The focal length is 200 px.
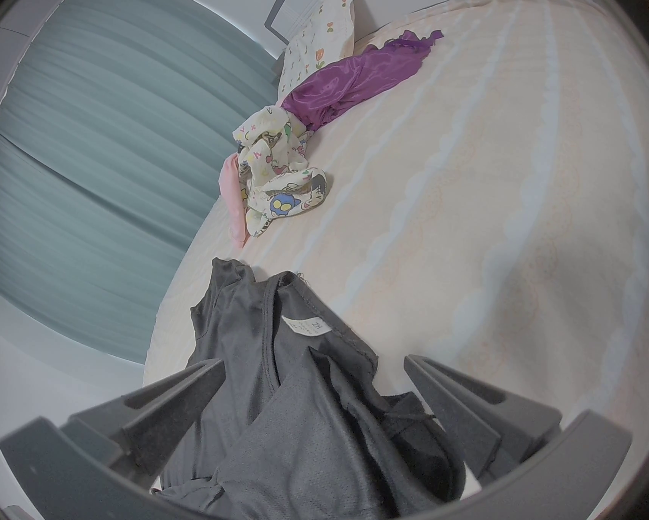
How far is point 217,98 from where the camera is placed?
1.004 metres

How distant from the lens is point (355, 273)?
0.494 ft

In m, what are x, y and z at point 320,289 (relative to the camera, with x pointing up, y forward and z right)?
(-0.025, 0.168, -0.004)

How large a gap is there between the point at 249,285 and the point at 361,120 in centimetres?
27.4

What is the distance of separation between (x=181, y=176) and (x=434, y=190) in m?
1.584

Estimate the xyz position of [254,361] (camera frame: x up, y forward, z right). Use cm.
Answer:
(-9.9, 17.1, -6.7)

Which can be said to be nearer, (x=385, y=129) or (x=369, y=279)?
(x=369, y=279)

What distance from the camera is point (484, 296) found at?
0.085 m

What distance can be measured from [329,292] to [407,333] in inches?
2.82

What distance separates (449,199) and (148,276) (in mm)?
1985

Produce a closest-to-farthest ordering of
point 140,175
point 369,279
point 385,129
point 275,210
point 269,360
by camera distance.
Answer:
point 369,279 → point 269,360 → point 385,129 → point 275,210 → point 140,175

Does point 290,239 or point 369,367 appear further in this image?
point 290,239

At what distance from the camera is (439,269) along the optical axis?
0.353 feet

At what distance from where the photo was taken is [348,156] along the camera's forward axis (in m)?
0.231

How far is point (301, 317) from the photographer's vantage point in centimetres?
16.0

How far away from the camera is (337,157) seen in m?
0.249

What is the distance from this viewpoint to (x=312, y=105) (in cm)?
30.1

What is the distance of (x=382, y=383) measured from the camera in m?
0.101

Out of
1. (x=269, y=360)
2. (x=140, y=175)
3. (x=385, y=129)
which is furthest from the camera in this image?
(x=140, y=175)

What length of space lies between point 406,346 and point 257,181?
0.272m

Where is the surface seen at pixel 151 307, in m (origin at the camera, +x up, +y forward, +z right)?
(-0.450, 1.430, -1.627)

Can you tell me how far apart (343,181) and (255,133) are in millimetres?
151

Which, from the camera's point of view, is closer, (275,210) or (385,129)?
(385,129)
